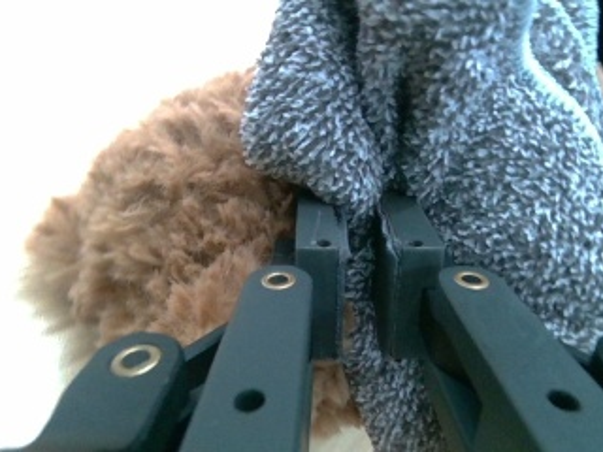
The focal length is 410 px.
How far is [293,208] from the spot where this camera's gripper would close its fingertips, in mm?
23

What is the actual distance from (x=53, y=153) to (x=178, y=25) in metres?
0.146

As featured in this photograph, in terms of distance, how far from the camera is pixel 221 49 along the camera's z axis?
0.289m

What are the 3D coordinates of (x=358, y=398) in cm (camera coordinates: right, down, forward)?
(1.5, 4.3, 10.2)

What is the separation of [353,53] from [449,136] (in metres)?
0.031

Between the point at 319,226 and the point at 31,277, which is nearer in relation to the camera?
the point at 319,226

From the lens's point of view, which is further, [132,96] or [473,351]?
[132,96]

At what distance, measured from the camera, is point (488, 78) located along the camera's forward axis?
90 mm

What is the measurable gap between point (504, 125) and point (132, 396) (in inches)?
3.63

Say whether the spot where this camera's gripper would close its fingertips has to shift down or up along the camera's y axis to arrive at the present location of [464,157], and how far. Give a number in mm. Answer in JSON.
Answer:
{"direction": "up", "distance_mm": 24}

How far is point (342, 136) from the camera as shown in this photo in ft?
0.315

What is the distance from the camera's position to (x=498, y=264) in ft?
0.308

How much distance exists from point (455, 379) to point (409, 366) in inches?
0.91

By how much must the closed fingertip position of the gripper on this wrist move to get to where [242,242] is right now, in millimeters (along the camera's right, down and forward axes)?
(-33, -3, 3)

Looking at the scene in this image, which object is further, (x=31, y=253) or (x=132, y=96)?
(x=132, y=96)

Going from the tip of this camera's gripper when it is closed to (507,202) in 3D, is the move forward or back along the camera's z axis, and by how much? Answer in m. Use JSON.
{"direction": "back", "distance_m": 0.020}

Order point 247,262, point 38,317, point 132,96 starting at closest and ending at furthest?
point 247,262
point 38,317
point 132,96

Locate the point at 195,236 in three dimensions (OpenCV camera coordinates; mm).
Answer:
(-30, 3, 119)

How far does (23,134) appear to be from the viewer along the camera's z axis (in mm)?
180

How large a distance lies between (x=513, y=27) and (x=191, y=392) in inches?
3.86

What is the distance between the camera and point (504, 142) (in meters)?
0.093

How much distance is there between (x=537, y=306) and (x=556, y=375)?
43 millimetres

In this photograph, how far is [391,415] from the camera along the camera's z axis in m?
0.097

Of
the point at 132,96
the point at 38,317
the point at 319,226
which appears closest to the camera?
the point at 319,226

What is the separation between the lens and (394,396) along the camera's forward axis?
0.097m

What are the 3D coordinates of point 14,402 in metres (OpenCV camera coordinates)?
(-0.086, 0.053, 0.128)

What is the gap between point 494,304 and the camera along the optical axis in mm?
68
